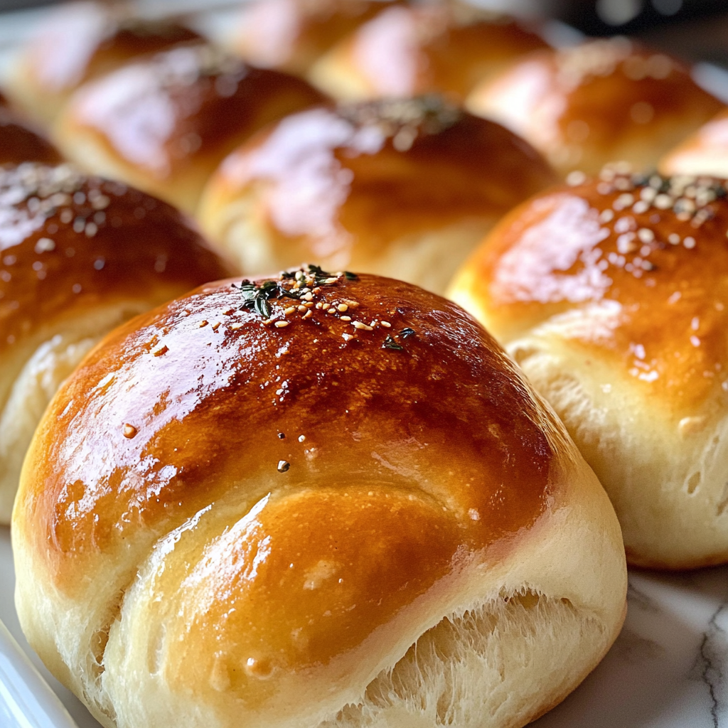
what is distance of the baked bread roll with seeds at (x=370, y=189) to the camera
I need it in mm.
Depth: 307 mm.
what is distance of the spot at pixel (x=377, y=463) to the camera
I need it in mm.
Depth: 200 mm.
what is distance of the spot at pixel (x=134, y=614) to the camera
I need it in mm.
Depth: 197 mm.
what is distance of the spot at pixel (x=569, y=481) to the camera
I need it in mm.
Depth: 209 mm.
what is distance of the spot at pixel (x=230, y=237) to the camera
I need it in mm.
Depth: 326 mm.
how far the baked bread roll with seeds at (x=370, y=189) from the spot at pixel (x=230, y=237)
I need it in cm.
That's roughly 3.9 cm.
